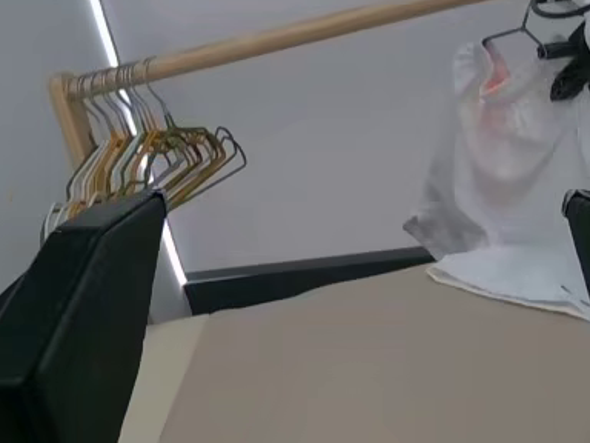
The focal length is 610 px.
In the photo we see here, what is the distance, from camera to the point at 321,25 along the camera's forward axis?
728 millimetres

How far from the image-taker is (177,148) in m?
0.808

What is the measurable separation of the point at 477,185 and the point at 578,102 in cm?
15.1

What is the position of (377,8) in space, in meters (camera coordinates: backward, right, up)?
(-0.721, 0.100, 0.261)

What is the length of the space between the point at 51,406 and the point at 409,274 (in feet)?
2.170

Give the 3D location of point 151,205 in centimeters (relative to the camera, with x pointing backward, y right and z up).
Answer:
(-9.6, -2.3, 0.3)

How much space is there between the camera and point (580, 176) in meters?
0.605

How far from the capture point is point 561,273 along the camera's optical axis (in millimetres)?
608

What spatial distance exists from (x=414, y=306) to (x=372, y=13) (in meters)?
0.356

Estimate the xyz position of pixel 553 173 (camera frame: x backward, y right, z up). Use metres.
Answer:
(-0.624, 0.271, 0.051)

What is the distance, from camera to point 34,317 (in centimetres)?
6.7

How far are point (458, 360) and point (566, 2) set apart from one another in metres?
0.340

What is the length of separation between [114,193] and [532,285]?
0.458 metres

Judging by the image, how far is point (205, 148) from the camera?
0.836m

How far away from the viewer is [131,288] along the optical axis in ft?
0.283

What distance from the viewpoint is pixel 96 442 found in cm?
7.6

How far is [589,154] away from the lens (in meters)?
0.580
